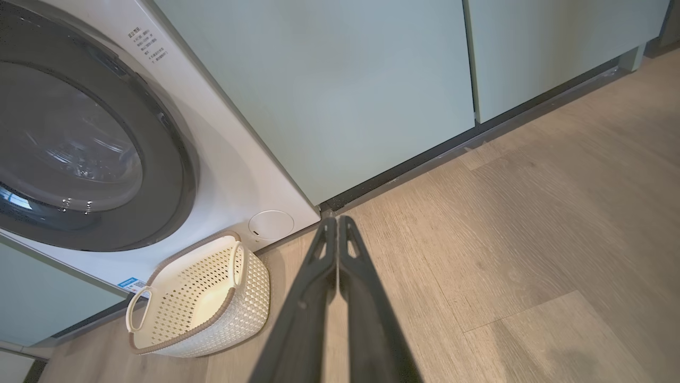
**Question:** how far away is the spot at (158, 49) from the camera in this shot
(A) 60.8 cm
(B) 35.3 cm
**Answer:** (B)

**Question:** In the actual world, the spot at (158, 49) is how far from the spot at (108, 216)?
(A) 12.6 cm
(B) 21.3 cm
(C) 36.0 cm
**Answer:** (C)

**Question:** Looking from the camera, how much further away is the spot at (171, 236) than the spot at (108, 216)?
(A) 8.8 cm
(B) 16.4 cm
**Answer:** (A)

